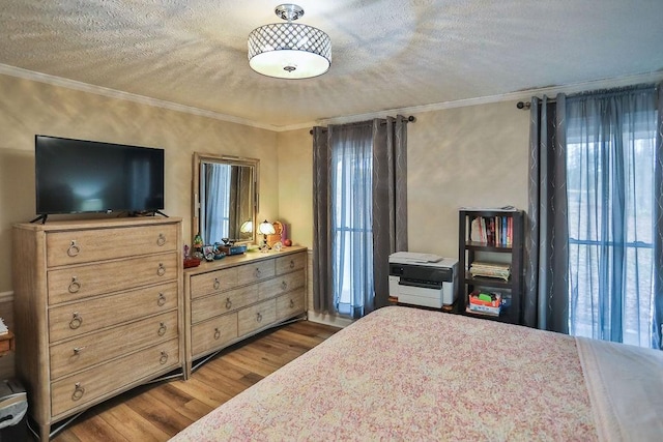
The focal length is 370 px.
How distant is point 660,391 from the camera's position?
4.70ft

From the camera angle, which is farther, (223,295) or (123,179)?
(223,295)

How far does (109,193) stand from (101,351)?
1.14 m

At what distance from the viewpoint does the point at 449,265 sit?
3.17 metres

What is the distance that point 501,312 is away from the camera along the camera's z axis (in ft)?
10.2

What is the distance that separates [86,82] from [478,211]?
3220 mm

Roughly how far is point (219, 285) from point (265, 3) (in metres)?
2.41

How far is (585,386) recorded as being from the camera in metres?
1.53

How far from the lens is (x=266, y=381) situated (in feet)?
5.15

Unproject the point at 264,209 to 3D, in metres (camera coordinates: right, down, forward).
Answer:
(-0.80, -0.14, 4.43)

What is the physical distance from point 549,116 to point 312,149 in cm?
237

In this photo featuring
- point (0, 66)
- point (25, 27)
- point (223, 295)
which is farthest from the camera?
point (223, 295)

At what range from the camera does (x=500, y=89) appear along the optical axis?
9.87 feet

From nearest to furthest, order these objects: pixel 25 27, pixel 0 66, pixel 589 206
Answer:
pixel 25 27 < pixel 0 66 < pixel 589 206

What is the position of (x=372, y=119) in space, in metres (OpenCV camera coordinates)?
(0.42, -1.05, 3.80)

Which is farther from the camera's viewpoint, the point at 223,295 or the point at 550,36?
the point at 223,295

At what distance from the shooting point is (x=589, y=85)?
9.20 feet

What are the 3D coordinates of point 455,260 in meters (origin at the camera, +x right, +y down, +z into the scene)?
(1.14, 0.36, 3.39)

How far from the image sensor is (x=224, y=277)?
340 cm

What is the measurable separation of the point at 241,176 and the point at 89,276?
6.46ft

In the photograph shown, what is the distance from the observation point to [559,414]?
1.33 metres

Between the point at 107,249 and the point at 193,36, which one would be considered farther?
the point at 107,249

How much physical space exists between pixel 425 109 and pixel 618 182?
1676 mm
